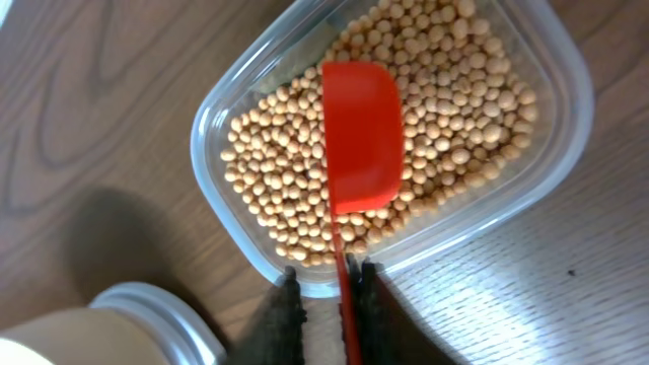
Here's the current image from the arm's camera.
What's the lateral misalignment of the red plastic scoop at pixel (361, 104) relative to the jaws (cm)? Should be 1.4 centimetres right.
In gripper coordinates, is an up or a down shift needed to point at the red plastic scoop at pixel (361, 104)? Move the gripper up.
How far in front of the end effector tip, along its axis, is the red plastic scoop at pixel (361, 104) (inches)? Close to 1.7 inches.
